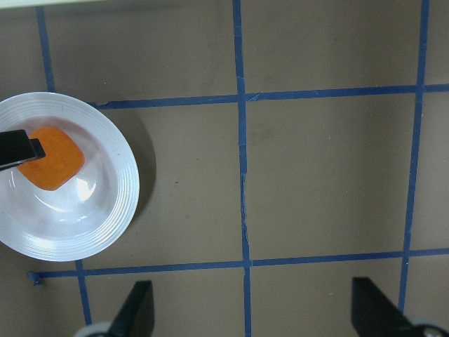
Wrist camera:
the plate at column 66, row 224 distance from fingertips (millimeters) = 370
